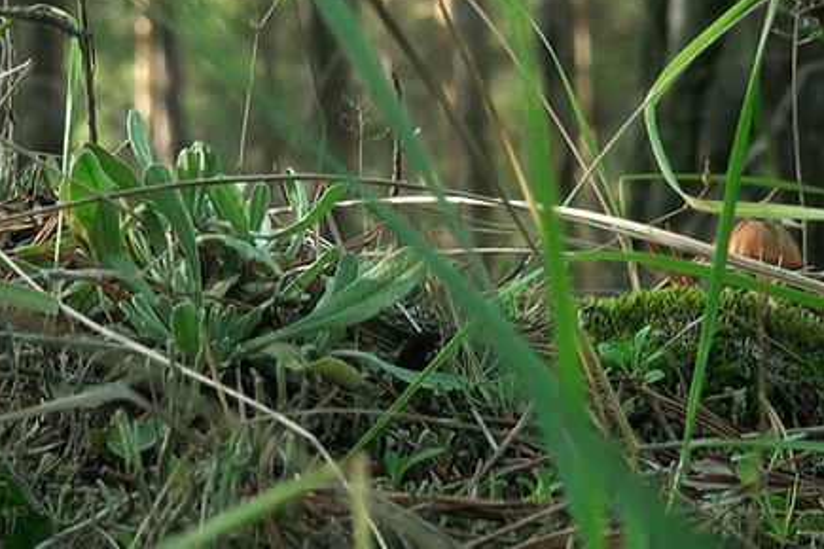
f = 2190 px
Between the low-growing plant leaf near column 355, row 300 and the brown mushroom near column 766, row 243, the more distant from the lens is the brown mushroom.
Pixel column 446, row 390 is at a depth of 25.8 in.
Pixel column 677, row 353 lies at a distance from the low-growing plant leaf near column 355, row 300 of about 4.9 in.
